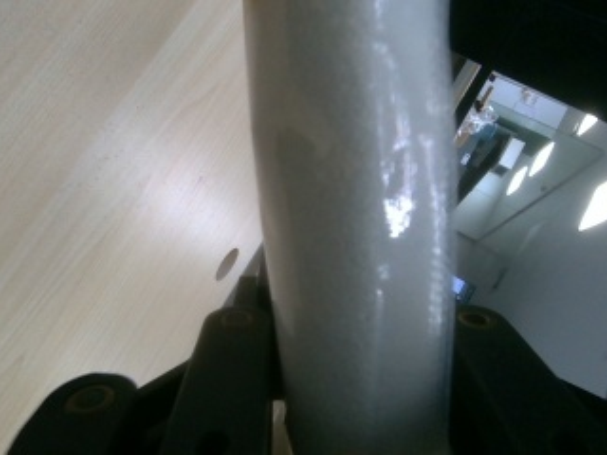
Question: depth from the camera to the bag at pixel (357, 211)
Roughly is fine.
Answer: 6 centimeters.

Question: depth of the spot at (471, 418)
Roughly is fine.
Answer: 6 centimeters.

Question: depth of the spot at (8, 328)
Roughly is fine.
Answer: 25 centimeters.

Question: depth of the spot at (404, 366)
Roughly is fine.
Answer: 6 centimeters.

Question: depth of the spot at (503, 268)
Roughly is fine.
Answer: 373 centimeters.

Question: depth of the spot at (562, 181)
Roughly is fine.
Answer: 359 centimeters.

